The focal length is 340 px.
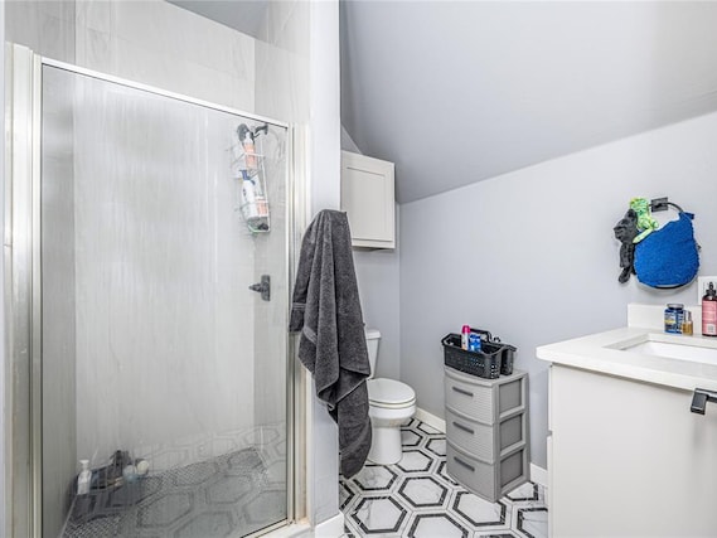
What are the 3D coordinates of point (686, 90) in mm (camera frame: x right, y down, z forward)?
(1198, -654, 1202)

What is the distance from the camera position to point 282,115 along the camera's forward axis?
5.23 feet

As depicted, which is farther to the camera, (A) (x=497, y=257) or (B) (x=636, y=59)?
(A) (x=497, y=257)

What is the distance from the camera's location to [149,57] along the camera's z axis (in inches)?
59.7

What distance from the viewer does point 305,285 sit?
1.38m

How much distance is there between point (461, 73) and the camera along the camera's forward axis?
1.63 metres

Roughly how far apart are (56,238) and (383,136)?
1823mm

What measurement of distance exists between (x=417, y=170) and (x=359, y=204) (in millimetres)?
505

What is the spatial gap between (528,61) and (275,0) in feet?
4.13

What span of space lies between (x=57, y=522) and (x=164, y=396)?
42 centimetres

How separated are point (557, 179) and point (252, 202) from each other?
1480 mm

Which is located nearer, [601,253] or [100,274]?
[100,274]

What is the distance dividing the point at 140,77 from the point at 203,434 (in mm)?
1511

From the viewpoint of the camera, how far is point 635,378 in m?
0.82

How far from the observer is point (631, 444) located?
0.85 metres

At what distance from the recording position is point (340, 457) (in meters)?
1.38

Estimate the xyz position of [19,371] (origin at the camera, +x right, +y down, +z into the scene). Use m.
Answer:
(-0.94, 0.28, 0.98)

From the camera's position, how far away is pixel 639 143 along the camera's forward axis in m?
1.40

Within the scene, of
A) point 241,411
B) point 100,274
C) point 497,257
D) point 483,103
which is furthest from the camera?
point 497,257

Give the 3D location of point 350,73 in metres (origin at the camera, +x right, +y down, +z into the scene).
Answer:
(-0.04, -1.21, 2.11)

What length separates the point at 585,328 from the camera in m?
1.59

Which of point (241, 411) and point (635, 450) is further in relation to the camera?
point (241, 411)

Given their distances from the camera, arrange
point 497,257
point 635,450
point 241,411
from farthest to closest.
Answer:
point 497,257, point 241,411, point 635,450
